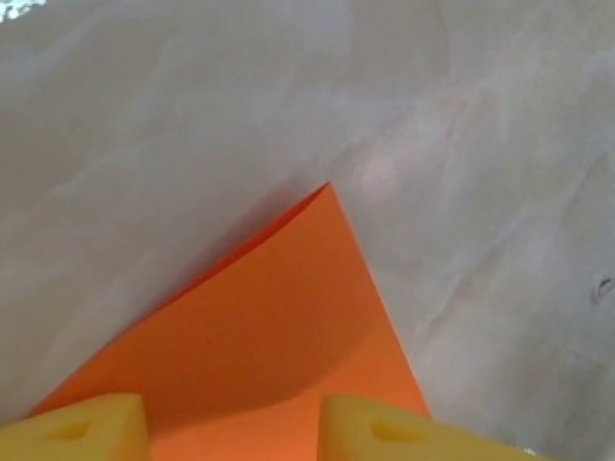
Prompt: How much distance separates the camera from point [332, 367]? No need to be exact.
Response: Roughly 11 cm.

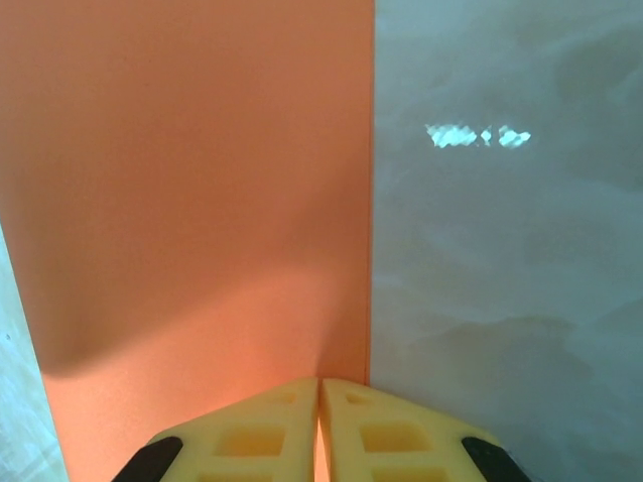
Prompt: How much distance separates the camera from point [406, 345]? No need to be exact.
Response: Roughly 8 cm.

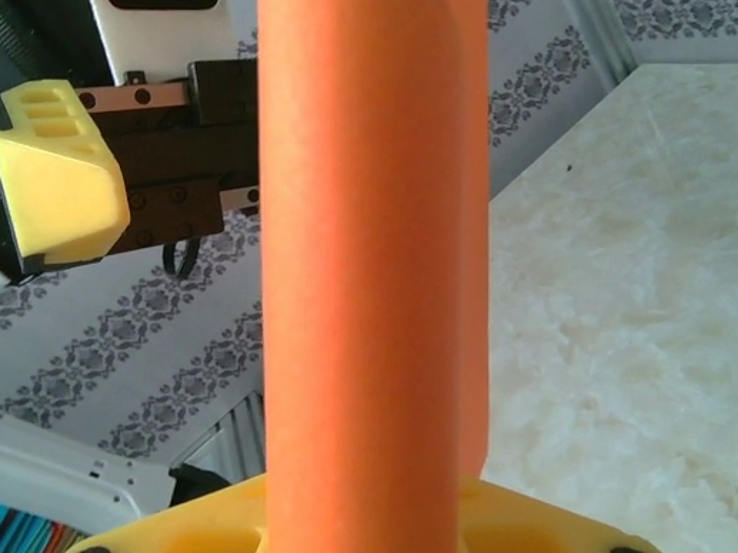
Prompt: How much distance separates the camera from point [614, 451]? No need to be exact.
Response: Roughly 43 cm.

